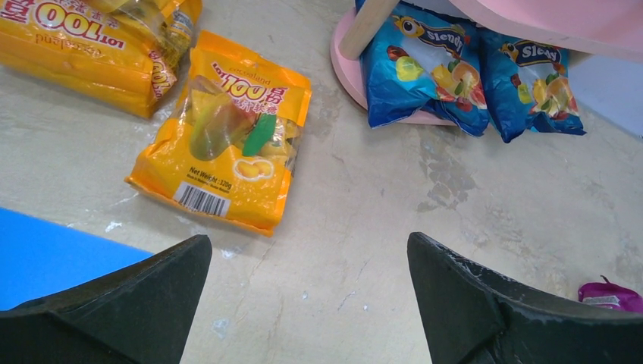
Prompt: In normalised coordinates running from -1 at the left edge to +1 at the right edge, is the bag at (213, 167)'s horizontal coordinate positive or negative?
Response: negative

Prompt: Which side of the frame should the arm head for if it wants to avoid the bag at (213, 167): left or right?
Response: right

